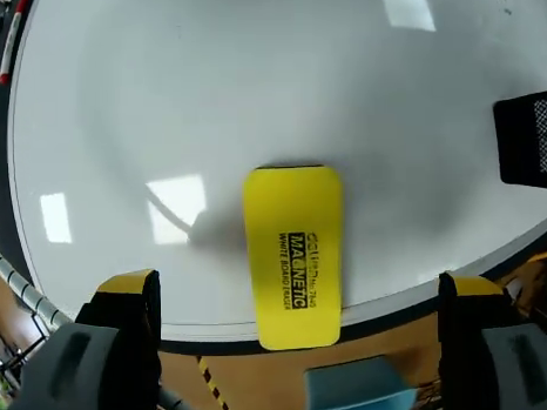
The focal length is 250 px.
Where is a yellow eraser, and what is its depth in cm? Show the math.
Pixel: (291, 203)
Opposite edges: (248, 259), (339, 256)
Size in pixels = √((339 − 248)² + (259 − 256)²) = 91 px
True size ≈ 4.6 cm
Distance = focal length × true size / size in pixels = 250 × 4.6 / 91 = 12.6 cm
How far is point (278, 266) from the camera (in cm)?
11.9
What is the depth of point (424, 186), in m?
0.153
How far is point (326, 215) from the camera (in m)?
0.120
